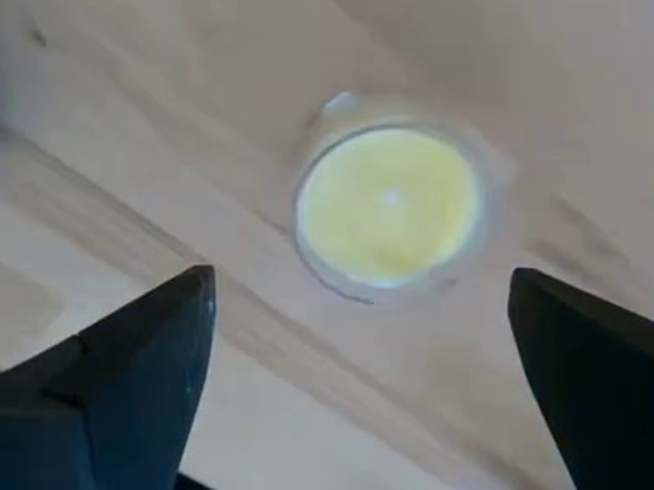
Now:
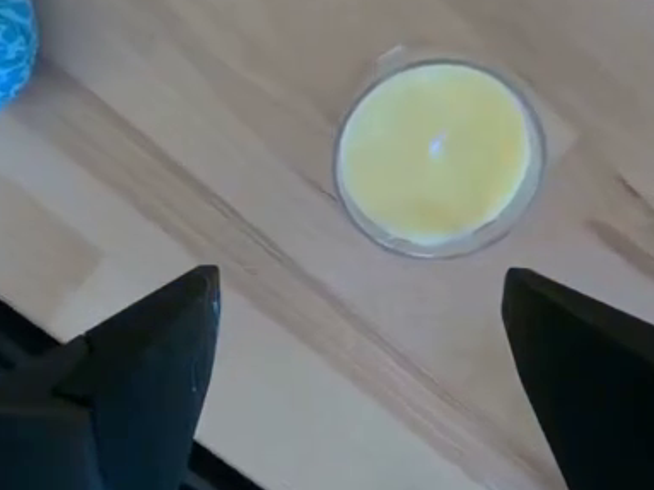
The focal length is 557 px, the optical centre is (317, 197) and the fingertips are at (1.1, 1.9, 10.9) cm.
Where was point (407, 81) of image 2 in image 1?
[360, 144]
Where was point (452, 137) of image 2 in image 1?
[405, 193]
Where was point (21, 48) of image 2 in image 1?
out of view
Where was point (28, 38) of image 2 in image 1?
out of view
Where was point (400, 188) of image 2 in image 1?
[357, 242]
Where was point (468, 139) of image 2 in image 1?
[419, 194]
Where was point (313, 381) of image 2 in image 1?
[278, 401]
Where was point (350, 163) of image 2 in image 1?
[310, 217]
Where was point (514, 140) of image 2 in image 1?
[463, 194]
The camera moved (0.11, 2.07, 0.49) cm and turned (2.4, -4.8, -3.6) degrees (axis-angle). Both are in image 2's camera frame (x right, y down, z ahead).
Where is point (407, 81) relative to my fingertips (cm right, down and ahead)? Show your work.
In image 1: (360, 144)
Lens distortion: small
Corrected for the turn = (360, 144) rotated by (-2.4, 4.8, 3.6) degrees = (410, 171)
Parallax in y = 171 - 81 = 90 px
Pixels from centre = 171 - 197 = -26 px
Depth = (focal length * move down - pixels from centre * move ahead) / parallax = (557 * 2.07 - (-26) * 0.49) / 90 = (1152.99 - (-12.74)) / 90 = 1165.73 / 90 = 13.0 cm
Right of the camera = (x - centre x) * depth / focal length = (407 - 317) * 13.0 / 557 = 2.1 cm
Down from the camera = (y - centre y) * depth / focal length = (81 - 197) * 13.0 / 557 = -2.7 cm
Offset = (right, down, depth) - fingertips = (2.1, -2.7, 13.0) - (1.1, 1.9, 10.9) = (1.0, -4.6, 2.1) cm
Would closing now pinch that exact spot? no
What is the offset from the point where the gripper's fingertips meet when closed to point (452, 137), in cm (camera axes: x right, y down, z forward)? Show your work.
In image 1: (405, 193)
Lens distortion: small
Corrected for the turn = (405, 193) rotated by (-2.4, 4.8, 3.6) degrees = (453, 224)
Parallax in y = 224 - 137 = 87 px
Pixels from centre = 224 - 197 = 27 px
Depth = (focal length * move down - pixels from centre * move ahead) / parallax = (557 * 2.07 - 27 * 0.49) / 87 = (1152.99 - 13.23) / 87 = 1139.76 / 87 = 13.1 cm
Right of the camera = (x - centre x) * depth / focal length = (452 - 317) * 13.1 / 557 = 3.2 cm
Down from the camera = (y - centre y) * depth / focal length = (137 - 197) * 13.1 / 557 = -1.4 cm
Offset = (right, down, depth) - fingertips = (3.2, -1.4, 13.1) - (1.1, 1.9, 10.9) = (2.1, -3.3, 2.2) cm
Would closing now pinch that exact spot? no
